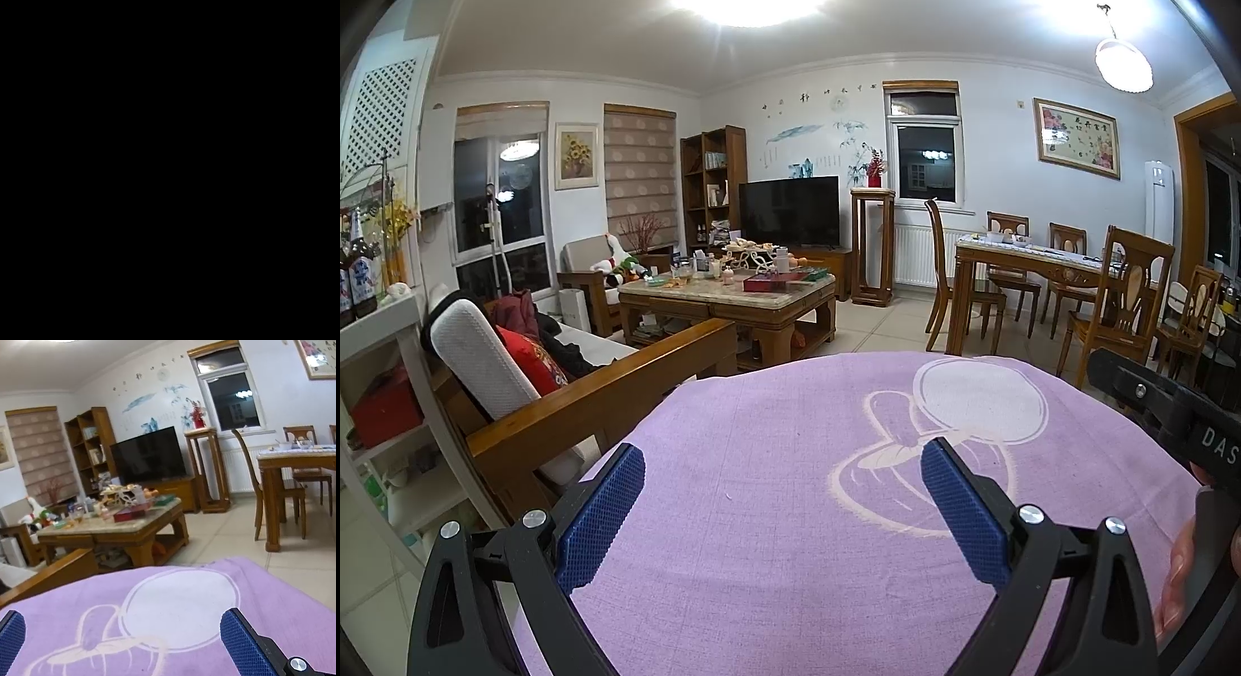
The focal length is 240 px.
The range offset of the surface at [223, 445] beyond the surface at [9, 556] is 0.7 m.
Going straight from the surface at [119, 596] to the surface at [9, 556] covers 3.1 m.
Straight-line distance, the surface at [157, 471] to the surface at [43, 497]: 1.9 m.
